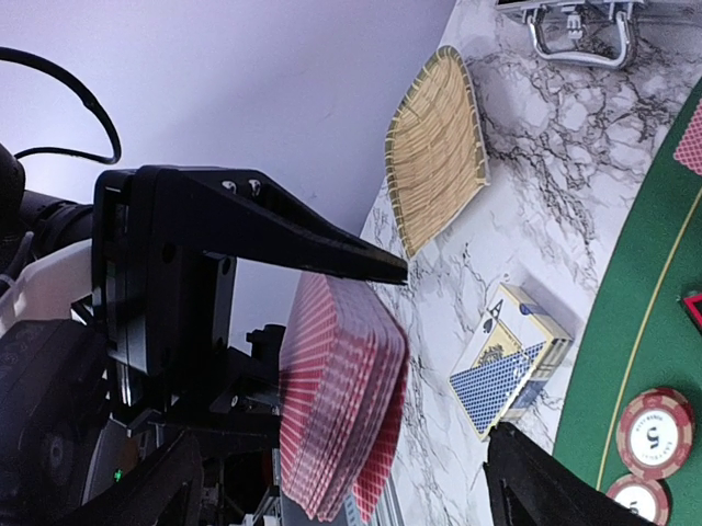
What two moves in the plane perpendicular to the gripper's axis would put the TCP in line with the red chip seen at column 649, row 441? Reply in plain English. It's 5.5 inches right and 1.5 inches down in the gripper's frame.
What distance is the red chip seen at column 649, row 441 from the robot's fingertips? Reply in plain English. 5.7 inches.
